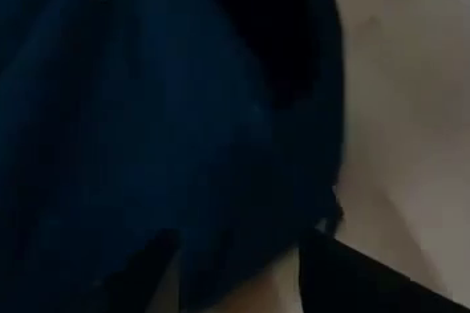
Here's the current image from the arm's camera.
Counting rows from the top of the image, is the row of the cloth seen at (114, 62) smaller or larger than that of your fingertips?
Smaller
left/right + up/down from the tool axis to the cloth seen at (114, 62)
Left: 2.1 inches; up: 1.2 inches
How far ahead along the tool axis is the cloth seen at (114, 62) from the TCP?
Approximately 6.1 inches
